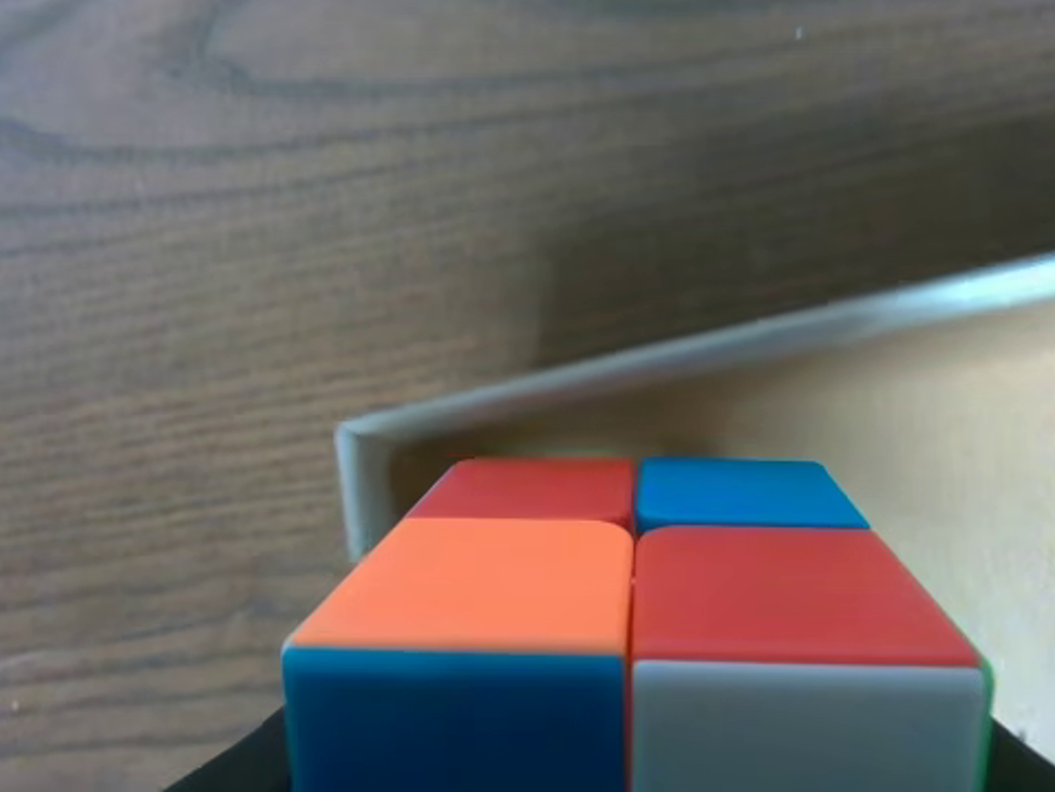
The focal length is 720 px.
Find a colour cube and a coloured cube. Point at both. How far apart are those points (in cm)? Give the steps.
Colour cube: pixel (780, 673), depth ≈ 5.4 cm
Coloured cube: pixel (736, 493), depth ≈ 8.5 cm
Difference in the image plane ≈ 1.0 cm
Depth difference = 8.5 − 5.4 = 3.1 cm
Total distance = √(difference in the image plane² + depth difference²) = √(1.0² + 3.1²) = 3.3 cm
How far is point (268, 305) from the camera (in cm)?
21.7
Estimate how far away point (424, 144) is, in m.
0.22
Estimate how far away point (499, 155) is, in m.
0.22
